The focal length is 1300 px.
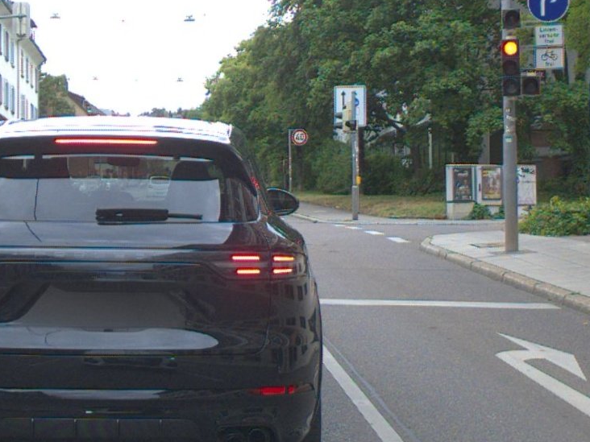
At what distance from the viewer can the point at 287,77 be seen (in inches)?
2186

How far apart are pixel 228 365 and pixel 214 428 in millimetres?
253

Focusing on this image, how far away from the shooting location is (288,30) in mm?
55404

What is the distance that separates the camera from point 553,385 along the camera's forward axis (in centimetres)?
905

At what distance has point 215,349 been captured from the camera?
17.5 ft

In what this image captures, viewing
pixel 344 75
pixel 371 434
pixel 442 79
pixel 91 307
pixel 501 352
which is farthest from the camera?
pixel 344 75

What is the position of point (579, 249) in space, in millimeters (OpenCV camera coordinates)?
(4085, 390, 19194)

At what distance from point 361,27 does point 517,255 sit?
85.5 ft

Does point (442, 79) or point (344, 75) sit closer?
point (442, 79)

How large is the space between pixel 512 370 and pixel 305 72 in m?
42.5

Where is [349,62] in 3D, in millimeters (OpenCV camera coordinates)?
(1831, -5109, 44025)

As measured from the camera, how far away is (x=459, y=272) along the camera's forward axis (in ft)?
58.9

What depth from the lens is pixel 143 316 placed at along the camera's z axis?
524cm

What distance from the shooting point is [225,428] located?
17.7 feet

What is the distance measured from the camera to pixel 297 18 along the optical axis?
175 ft

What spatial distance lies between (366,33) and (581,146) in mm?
8992

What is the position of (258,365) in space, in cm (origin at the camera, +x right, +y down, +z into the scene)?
(-15, 56, 535)

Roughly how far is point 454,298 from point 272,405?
944cm

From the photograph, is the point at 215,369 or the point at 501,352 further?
the point at 501,352

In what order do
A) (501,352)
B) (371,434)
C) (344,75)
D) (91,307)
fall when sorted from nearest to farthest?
(91,307) → (371,434) → (501,352) → (344,75)

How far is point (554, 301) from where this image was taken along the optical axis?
1453 cm

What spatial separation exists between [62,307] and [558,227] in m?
18.5

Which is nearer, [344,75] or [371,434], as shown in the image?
[371,434]
